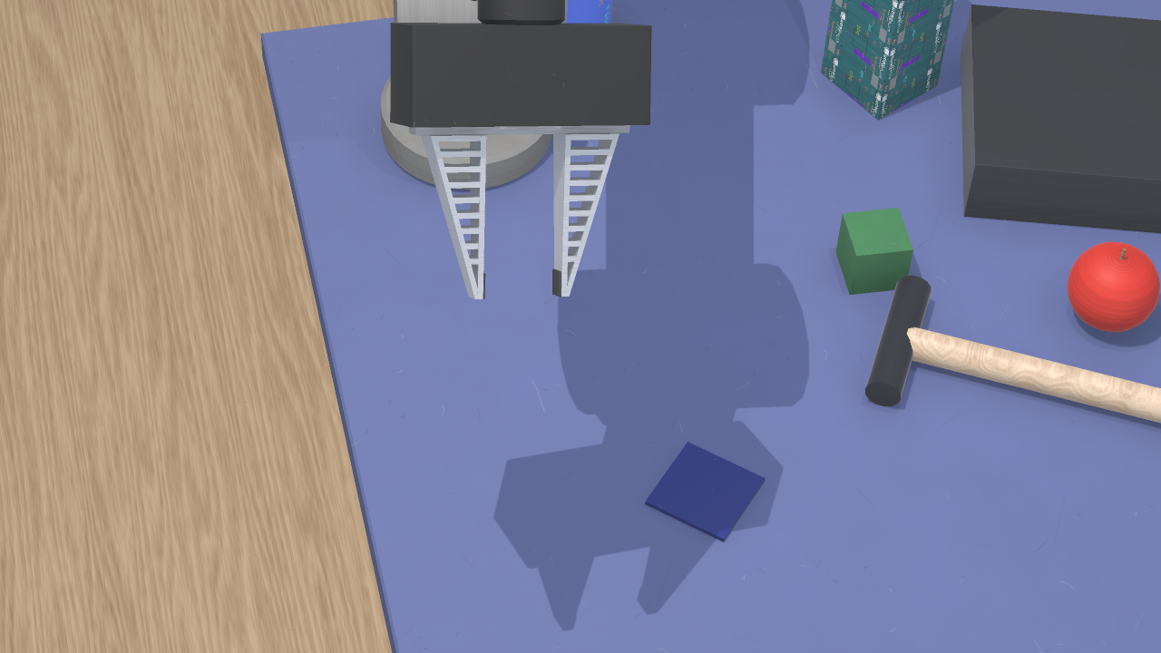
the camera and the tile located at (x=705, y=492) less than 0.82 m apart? no
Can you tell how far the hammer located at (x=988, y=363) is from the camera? 2.02 m
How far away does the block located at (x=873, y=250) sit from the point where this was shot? 2.06 m
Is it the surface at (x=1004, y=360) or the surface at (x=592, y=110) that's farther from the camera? the surface at (x=1004, y=360)
